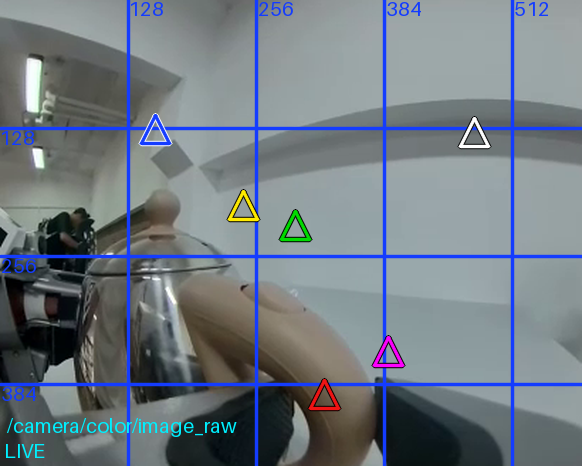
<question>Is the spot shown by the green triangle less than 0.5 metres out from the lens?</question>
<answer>No</answer>
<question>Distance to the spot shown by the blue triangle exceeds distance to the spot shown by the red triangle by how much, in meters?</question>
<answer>1.42 metres</answer>
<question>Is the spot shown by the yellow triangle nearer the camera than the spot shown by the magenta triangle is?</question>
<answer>No</answer>
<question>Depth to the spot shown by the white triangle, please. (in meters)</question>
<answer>0.63 metres</answer>
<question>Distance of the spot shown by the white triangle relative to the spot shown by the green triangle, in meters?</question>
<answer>0.89 metres</answer>
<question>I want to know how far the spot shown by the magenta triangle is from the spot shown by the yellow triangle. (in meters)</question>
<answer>1.17 metres</answer>
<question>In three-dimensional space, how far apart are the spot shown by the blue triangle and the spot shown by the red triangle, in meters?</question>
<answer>1.95 metres</answer>
